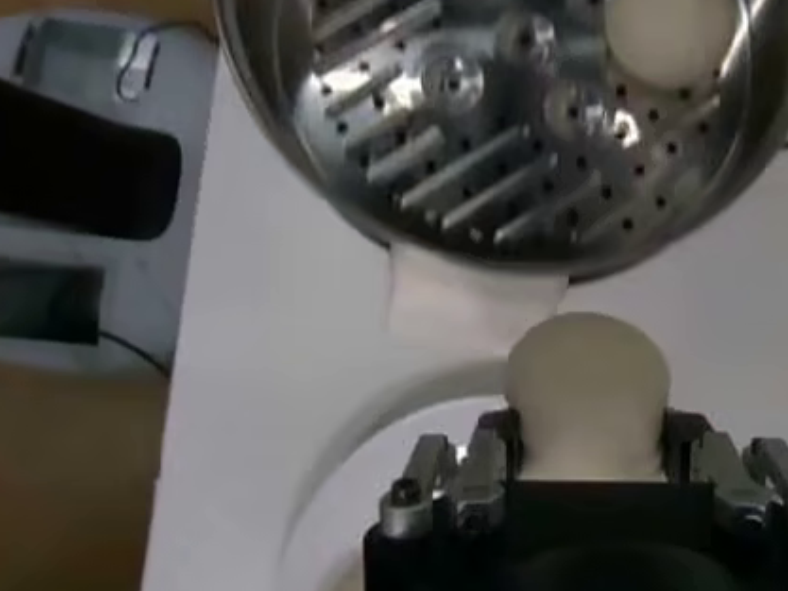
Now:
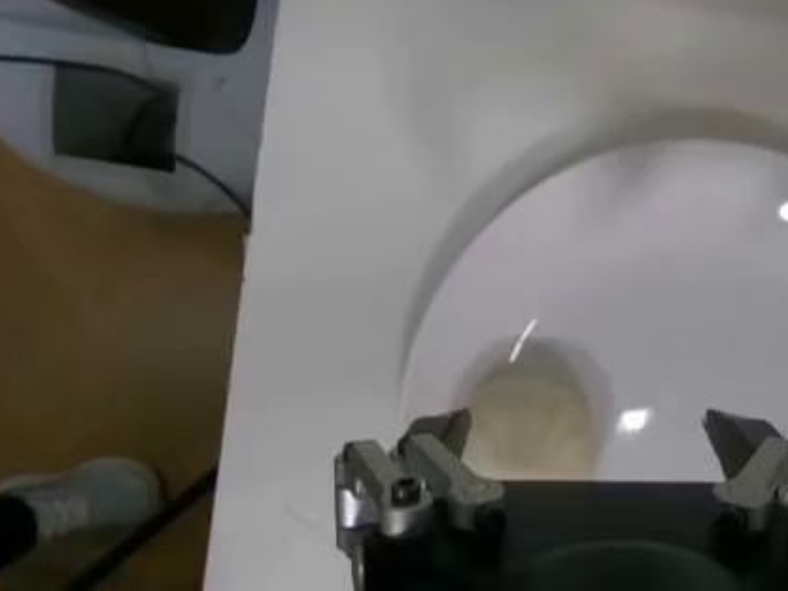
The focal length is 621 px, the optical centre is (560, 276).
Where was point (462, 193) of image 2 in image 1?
[322, 435]
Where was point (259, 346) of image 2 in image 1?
[165, 564]
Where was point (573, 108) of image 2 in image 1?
[403, 367]
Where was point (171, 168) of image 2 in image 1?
[94, 342]
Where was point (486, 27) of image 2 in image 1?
[338, 311]
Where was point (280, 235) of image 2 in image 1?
[182, 476]
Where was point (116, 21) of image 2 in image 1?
[47, 223]
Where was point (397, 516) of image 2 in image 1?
on the gripper
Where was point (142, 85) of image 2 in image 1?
[69, 270]
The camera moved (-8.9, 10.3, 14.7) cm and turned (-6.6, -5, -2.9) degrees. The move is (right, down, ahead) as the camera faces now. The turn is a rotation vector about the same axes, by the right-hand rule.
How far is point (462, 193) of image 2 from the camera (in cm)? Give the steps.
In image 1: (322, 435)
Lens distortion: small
Without the rotation = (322, 435) rotated by (6.6, 5, 2.9) degrees = (381, 347)
Shift in y = 347 - 193 = 154 px
Pixels from centre = 347 - 276 = 71 px
Depth = (focal length * move down - pixels from centre * move ahead) / shift = (621 * 10.3 - 71 * 14.7) / 154 = (6396.3 - 1043.7) / 154 = 5352.6 / 154 = 34.8 cm
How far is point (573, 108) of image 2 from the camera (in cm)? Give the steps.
In image 1: (403, 367)
Lens distortion: small
Without the rotation = (403, 367) rotated by (6.6, 5, 2.9) degrees = (458, 287)
Shift in y = 287 - 108 = 179 px
Pixels from centre = 287 - 276 = 11 px
Depth = (focal length * move down - pixels from centre * move ahead) / shift = (621 * 10.3 - 11 * 14.7) / 179 = (6396.3 - 161.7) / 179 = 6234.6 / 179 = 34.8 cm
